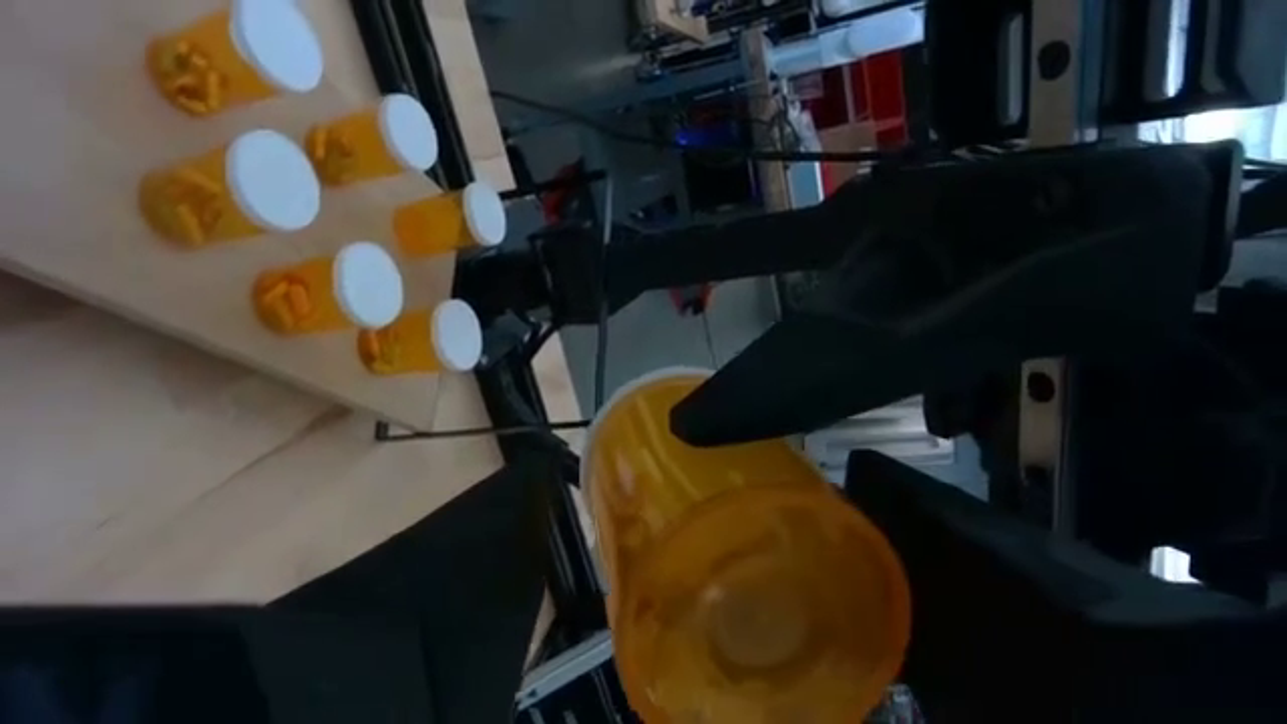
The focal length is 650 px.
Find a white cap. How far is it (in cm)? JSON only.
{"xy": [274, 188], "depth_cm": 28.9}
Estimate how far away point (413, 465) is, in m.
0.52
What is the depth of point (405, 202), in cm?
47.7
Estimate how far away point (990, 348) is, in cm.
10.8
